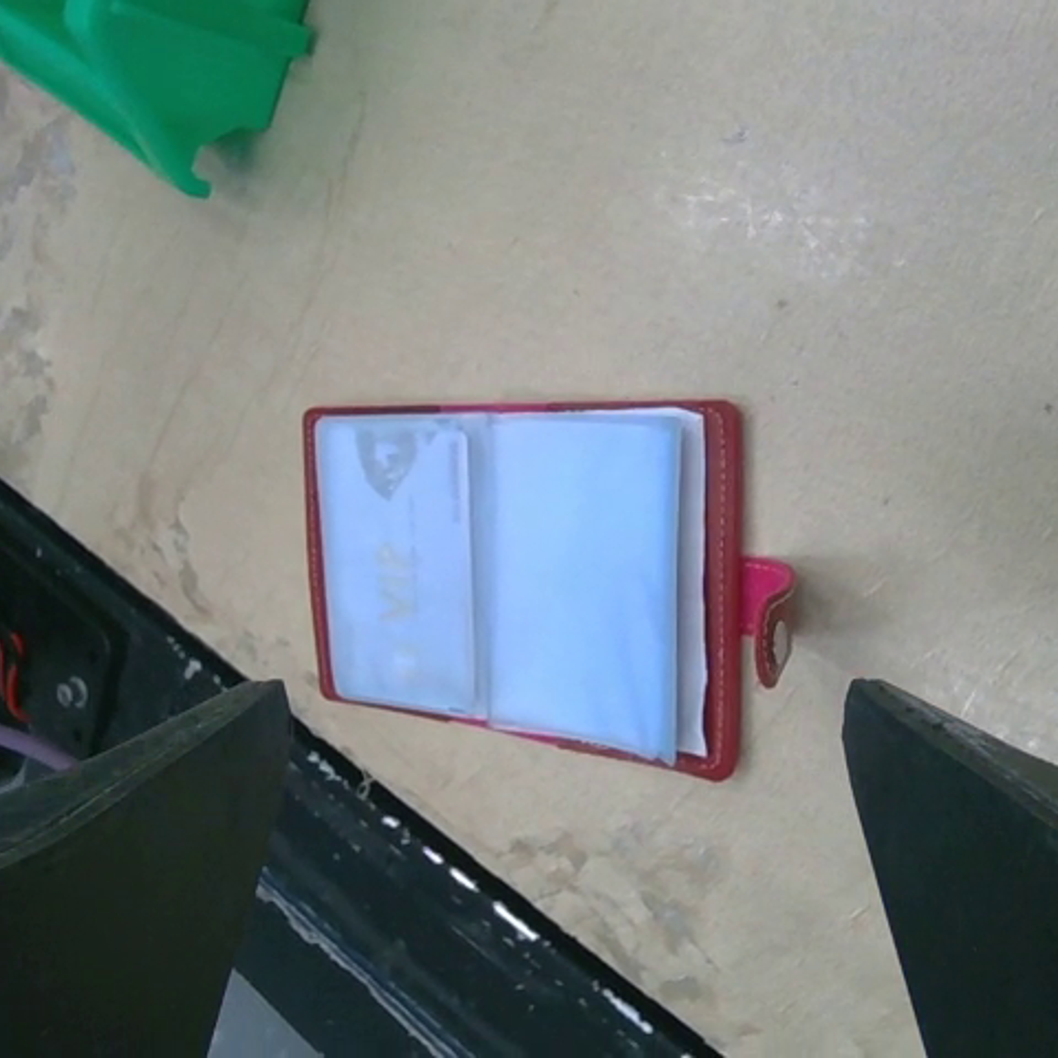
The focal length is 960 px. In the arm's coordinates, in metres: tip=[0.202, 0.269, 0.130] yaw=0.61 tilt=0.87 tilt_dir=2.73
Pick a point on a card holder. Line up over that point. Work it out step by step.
Card holder: at (525, 585)
Spot straight below the gripper: (757, 626)
Error right in the image ≈ -0.082 m
Error up in the image ≈ 0.000 m
Image right, in the arm's axes = (cos(yaw), sin(yaw)) = (cos(0.61), sin(0.61)) = (0.820, 0.573)
Image up, in the arm's axes = (-sin(yaw), cos(yaw)) = (-0.573, 0.820)
Move = error right · image right + error up · image up = -0.082 · (0.820, 0.573) + 0.000 · (-0.573, 0.820) = (-0.067, -0.047) m
Target = tip + move = (0.202, 0.269) + (-0.067, -0.047) = (0.135, 0.222) m
Distance to move = √((-0.067)² + (-0.047)²) = 0.082 m
Lined up before the move (within 0.02 m)? 0.082 ≥ 0.02, so no
